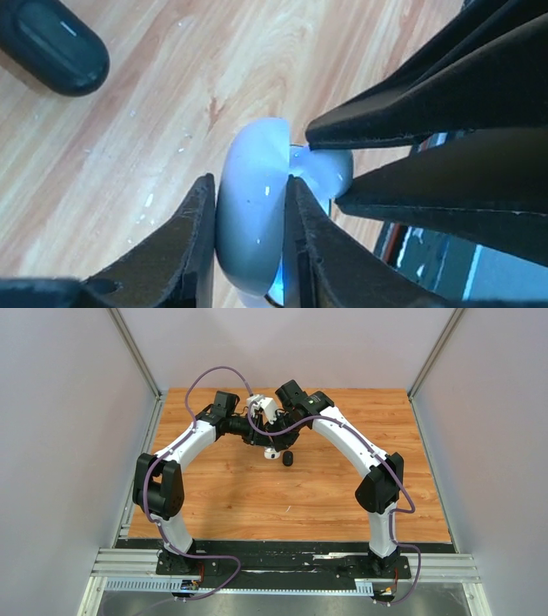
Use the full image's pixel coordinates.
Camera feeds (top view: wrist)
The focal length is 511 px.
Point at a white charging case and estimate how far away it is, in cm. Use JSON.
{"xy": [254, 153], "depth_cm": 13.9}
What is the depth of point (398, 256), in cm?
47.5
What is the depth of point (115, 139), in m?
0.30
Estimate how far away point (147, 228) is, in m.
0.31
